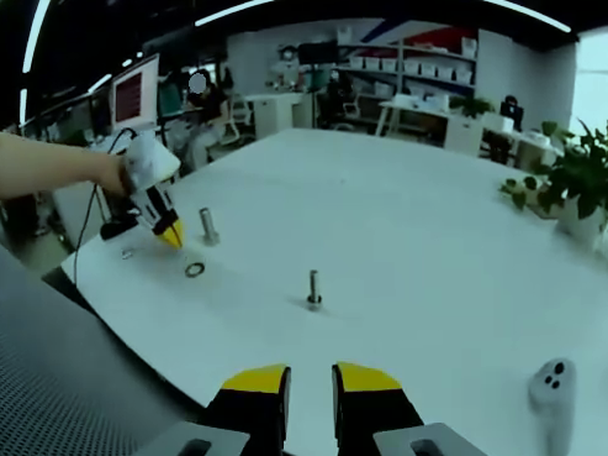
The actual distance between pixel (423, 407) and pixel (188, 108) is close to 2.31 meters.
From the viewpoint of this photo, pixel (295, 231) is 0.48 meters away.
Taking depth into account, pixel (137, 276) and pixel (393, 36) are 5.92 meters apart.
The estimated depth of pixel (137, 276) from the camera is 0.39 meters.
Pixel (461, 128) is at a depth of 2.31 meters.
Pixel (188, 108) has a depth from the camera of 1.87 meters.
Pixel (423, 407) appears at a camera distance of 0.20 meters.
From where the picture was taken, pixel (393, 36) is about 4.10 meters away.
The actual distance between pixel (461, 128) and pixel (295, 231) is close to 2.75 meters.
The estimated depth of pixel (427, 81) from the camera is 4.07 meters.
